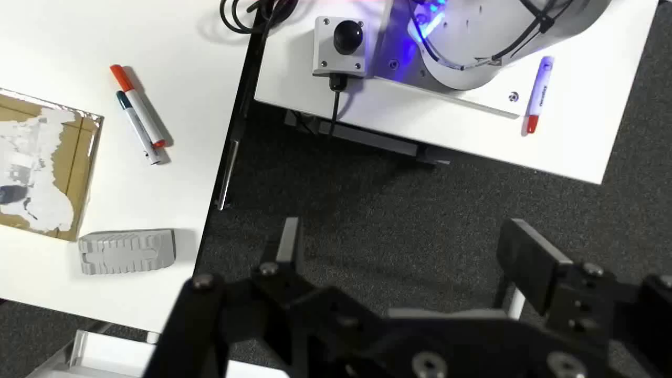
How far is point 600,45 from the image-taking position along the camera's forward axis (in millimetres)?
602

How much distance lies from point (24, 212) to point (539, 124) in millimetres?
860

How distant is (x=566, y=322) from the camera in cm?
8.8

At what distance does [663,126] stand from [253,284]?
188.1 cm

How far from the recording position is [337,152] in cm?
134.1

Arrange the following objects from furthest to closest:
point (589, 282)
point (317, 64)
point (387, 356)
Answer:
point (317, 64) > point (589, 282) > point (387, 356)

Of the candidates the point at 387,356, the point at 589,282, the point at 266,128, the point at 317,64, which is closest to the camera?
the point at 387,356

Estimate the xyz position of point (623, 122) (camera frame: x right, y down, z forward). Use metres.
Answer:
(1.143, -0.259, 1.402)

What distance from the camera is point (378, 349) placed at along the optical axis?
76 millimetres

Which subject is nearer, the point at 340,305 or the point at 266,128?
the point at 340,305

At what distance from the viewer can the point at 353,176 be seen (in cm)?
135.5

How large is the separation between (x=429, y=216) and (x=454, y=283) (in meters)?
0.293

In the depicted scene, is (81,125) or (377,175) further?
(377,175)

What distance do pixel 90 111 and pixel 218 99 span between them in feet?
0.660

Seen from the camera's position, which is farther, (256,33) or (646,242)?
(646,242)

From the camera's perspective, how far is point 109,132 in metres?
0.575

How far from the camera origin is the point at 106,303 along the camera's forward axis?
1.985ft

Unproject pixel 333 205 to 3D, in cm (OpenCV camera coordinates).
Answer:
(1.1, 6.3, 136.4)

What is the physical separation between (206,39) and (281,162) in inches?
30.68

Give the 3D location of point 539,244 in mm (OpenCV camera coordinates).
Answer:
(75, 20, 129)

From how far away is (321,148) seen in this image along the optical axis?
133.6cm

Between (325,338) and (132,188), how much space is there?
59.9 centimetres

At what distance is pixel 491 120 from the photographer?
605 mm
